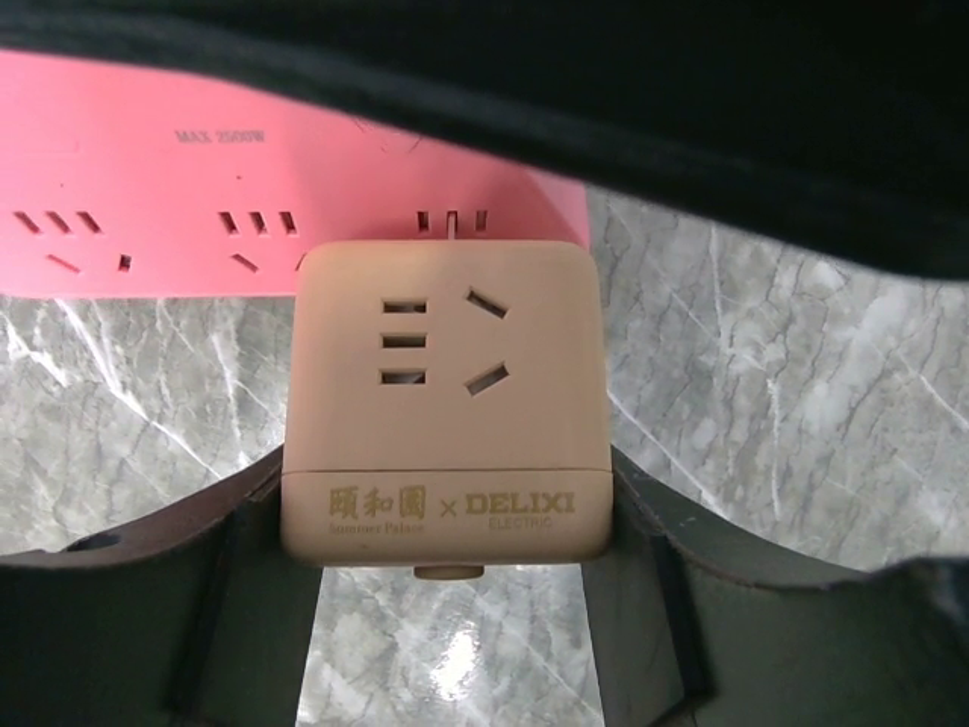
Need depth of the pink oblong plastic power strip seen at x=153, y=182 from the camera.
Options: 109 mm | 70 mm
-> 109 mm
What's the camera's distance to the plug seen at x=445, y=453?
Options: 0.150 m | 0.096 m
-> 0.096 m
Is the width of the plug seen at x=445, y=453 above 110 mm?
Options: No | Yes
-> No
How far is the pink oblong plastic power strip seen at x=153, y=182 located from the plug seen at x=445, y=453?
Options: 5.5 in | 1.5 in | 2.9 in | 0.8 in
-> 2.9 in
